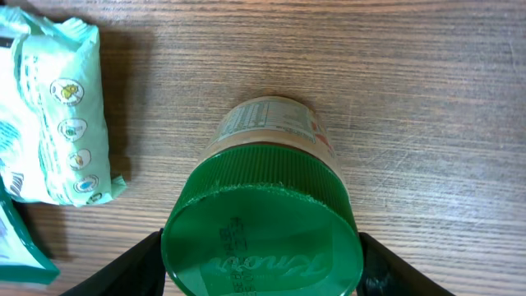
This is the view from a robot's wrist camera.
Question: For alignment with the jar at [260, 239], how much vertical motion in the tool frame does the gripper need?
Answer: up 13 mm

